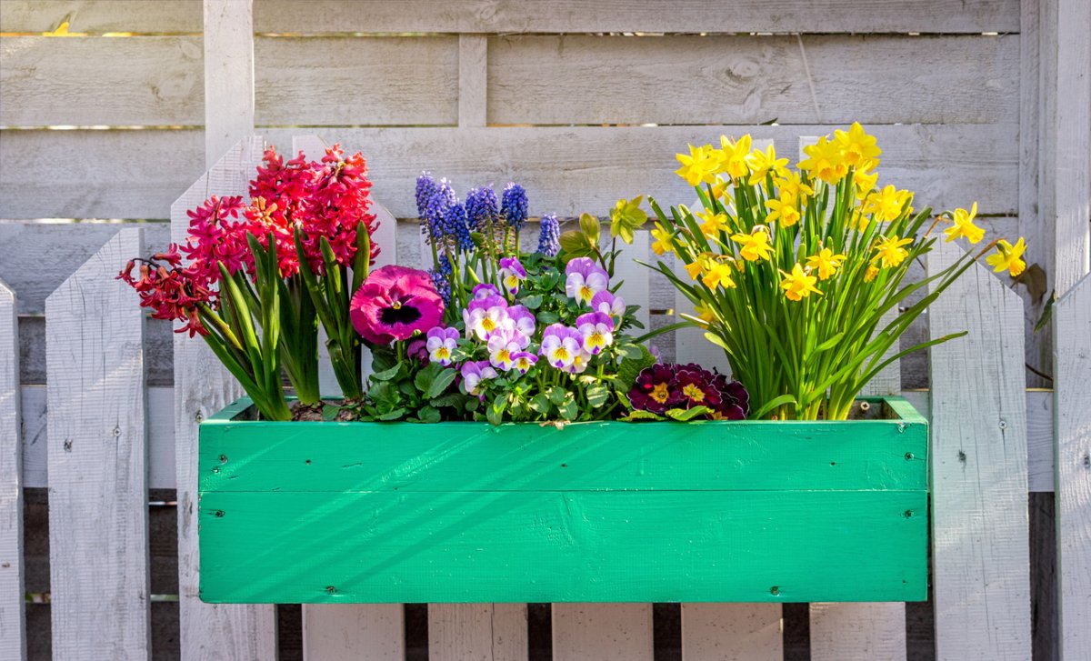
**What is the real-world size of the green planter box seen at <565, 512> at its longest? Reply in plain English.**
60.0 centimetres end to end.

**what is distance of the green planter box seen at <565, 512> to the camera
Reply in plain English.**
Roughly 114.9 centimetres from the viewpoint.

